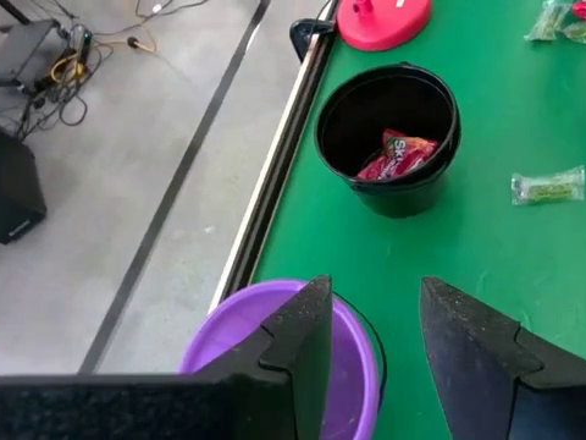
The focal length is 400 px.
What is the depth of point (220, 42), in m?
2.205
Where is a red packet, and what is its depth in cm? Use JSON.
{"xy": [407, 152], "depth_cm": 45.9}
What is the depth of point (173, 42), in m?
2.348
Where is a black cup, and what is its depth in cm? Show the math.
Position in the image: (396, 97)
Opposite edges: (348, 184), (445, 83)
Size in pixels = √((445 - 348)² + (184 - 83)²) = 140 px
True size ≈ 14.4 cm
Distance = focal length × true size / size in pixels = 400 × 14.4 / 140 = 41.1 cm
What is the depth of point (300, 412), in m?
0.063
